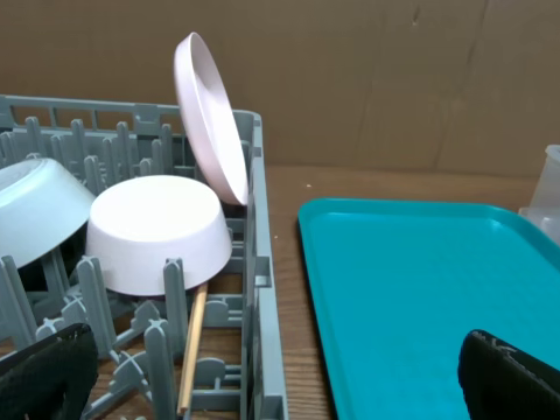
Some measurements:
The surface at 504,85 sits 57.9 cm from the camera.
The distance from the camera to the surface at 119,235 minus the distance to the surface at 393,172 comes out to -37.1 cm.
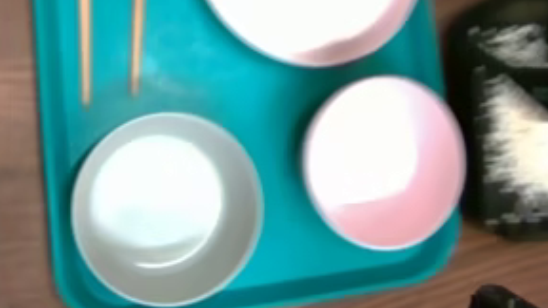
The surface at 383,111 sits 47.4 cm from the camera.
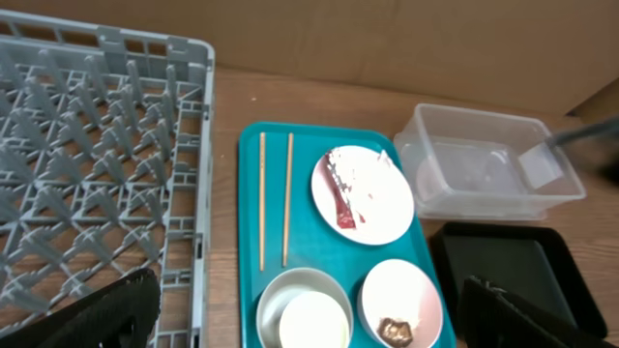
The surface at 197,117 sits 52.8 cm from the camera.
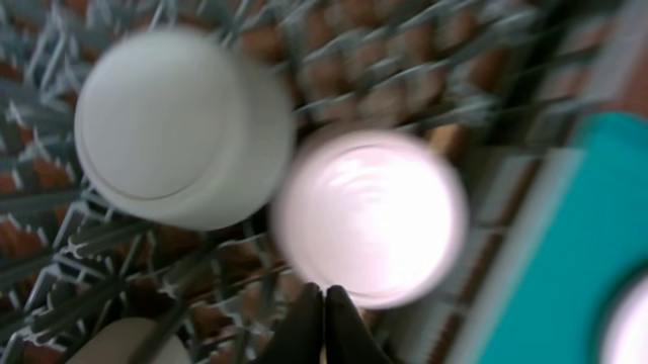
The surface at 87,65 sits 23.2 cm from the camera.
